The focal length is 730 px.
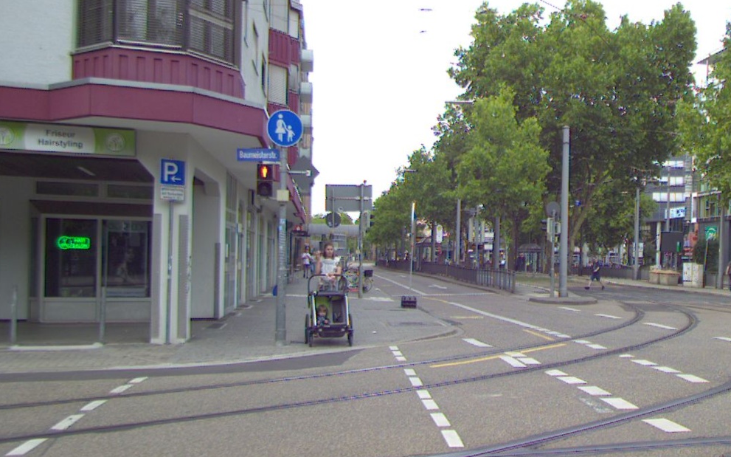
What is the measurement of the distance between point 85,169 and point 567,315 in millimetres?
11612

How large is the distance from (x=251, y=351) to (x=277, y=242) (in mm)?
29500

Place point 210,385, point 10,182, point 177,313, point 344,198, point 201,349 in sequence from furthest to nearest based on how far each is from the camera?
point 344,198 → point 10,182 → point 177,313 → point 201,349 → point 210,385

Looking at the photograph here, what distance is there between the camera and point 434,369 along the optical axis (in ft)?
30.7

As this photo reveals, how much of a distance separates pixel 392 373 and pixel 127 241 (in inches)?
361

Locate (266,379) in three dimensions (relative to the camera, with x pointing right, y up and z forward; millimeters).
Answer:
(-1135, -1718, 8804)

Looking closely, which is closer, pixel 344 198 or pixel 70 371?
pixel 70 371

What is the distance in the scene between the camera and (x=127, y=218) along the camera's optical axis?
16528 millimetres

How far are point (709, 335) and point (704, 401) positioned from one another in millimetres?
6574

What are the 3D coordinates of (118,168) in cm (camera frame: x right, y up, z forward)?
(-516, 121, 1655)

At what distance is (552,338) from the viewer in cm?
1269

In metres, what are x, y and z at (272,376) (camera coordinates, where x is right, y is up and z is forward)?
(-1.07, -1.71, 8.86)

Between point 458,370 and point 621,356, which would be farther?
point 621,356

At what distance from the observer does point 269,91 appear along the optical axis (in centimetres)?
2970

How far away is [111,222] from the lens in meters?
16.4

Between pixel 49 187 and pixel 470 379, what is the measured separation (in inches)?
477

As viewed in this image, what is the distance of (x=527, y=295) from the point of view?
2618cm

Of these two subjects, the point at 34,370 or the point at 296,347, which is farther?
the point at 296,347

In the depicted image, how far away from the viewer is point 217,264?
56.8 ft

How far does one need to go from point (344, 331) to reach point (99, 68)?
556 centimetres

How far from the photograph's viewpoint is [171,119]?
1215cm

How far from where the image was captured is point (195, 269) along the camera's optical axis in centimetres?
1677

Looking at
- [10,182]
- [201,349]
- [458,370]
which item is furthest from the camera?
[10,182]
